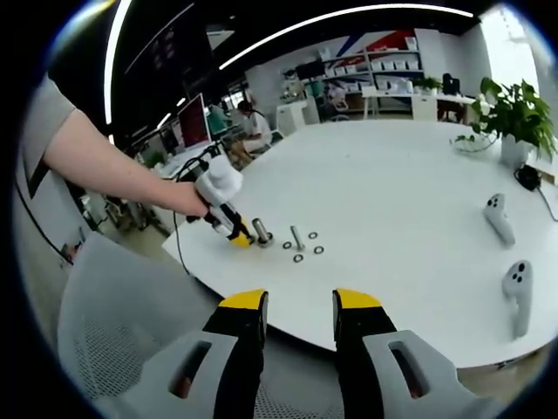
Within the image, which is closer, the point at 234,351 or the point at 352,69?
the point at 234,351

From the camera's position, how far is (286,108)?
3325 mm

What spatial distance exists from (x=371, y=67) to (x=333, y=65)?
1.177 m

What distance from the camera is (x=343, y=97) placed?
4295mm

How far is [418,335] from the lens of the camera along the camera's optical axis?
0.162m

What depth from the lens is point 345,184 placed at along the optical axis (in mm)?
498

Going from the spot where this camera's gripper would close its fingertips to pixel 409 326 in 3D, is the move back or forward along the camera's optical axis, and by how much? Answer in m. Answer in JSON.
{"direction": "forward", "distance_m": 0.052}

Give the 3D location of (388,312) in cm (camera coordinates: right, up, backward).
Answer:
(13.6, -14.7, -20.9)

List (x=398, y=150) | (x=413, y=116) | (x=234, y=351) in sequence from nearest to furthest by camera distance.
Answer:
(x=234, y=351) → (x=398, y=150) → (x=413, y=116)

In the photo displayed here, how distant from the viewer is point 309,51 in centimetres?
405.0

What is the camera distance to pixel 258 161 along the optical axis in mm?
881

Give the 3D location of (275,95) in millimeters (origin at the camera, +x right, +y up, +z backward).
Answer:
(-590, 3747, -5199)

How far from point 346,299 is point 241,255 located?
0.340 metres

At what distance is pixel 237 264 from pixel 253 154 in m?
2.703

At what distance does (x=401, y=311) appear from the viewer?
0.202m

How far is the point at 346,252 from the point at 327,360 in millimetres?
192

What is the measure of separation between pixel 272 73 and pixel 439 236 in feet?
21.042

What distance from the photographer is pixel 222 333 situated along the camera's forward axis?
0.061 meters

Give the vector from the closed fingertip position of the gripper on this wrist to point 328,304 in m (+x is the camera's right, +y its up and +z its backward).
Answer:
(0.042, -0.088, -0.126)

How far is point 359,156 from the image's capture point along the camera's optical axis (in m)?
0.618

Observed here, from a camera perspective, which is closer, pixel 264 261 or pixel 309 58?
pixel 264 261

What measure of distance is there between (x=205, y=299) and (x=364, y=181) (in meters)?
0.495

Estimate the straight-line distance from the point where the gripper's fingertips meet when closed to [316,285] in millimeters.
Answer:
175

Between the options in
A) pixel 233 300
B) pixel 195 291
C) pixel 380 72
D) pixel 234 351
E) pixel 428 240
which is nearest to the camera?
pixel 234 351

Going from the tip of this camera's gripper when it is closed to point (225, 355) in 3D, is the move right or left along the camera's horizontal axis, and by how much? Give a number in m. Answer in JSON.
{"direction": "left", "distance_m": 0.036}

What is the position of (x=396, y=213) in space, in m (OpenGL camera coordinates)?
(0.222, -0.007, -0.356)

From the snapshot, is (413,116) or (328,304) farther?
(413,116)
